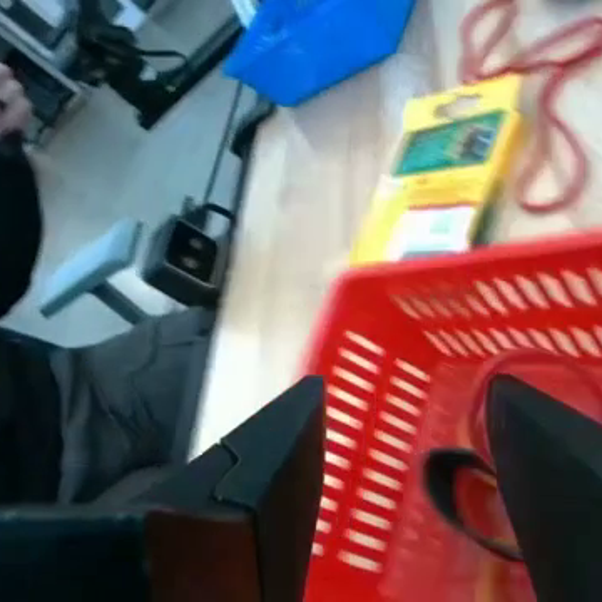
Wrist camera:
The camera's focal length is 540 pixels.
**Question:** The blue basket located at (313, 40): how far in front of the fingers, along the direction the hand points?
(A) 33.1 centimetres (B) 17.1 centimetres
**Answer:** (A) 33.1 centimetres

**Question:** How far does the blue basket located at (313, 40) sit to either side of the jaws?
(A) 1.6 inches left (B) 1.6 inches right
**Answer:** (A) 1.6 inches left

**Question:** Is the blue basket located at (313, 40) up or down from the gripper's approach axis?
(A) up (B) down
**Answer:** (A) up

